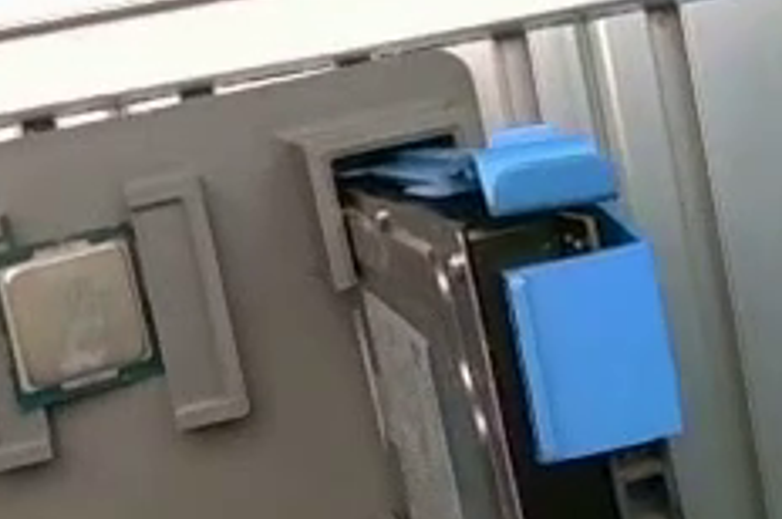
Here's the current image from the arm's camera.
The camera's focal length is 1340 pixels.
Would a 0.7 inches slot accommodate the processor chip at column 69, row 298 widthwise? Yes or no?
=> no
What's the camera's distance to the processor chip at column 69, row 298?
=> 0.313 meters or so.
